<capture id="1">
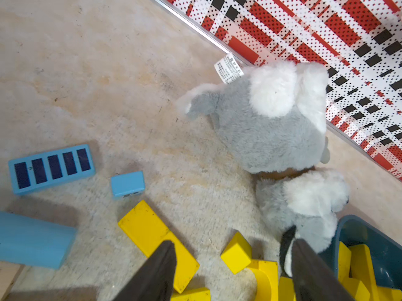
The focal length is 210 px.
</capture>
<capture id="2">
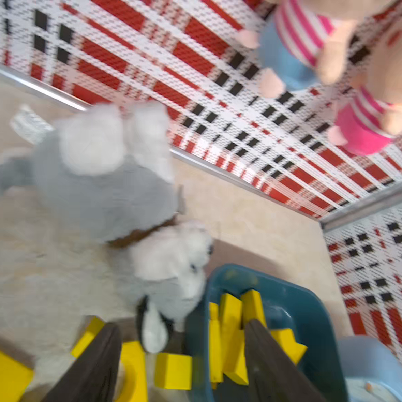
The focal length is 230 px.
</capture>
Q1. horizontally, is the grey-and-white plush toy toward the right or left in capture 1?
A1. right

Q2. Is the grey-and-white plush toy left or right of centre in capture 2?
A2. left

